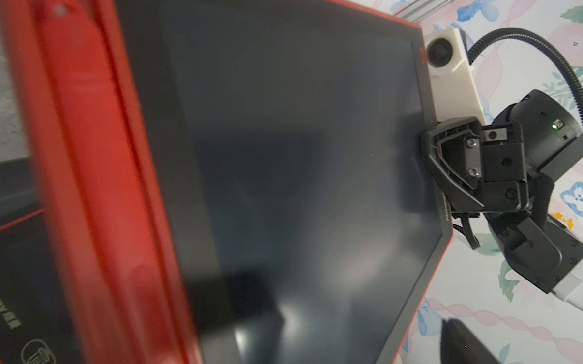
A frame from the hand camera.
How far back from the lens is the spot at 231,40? About 8.6 centimeters.
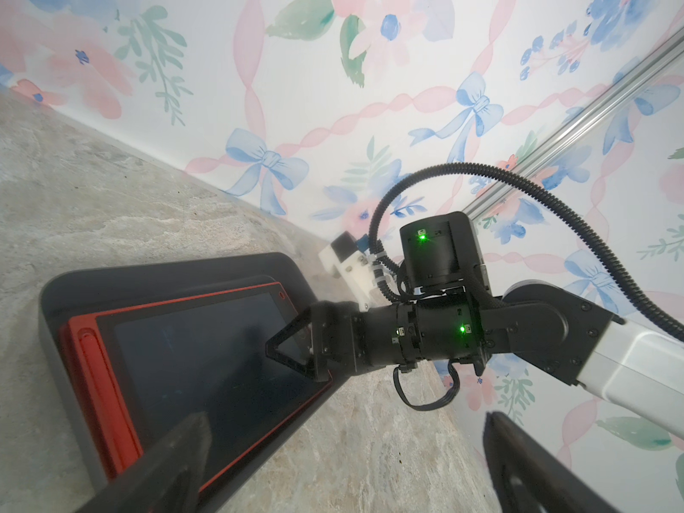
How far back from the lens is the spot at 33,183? About 26.8 centimeters.
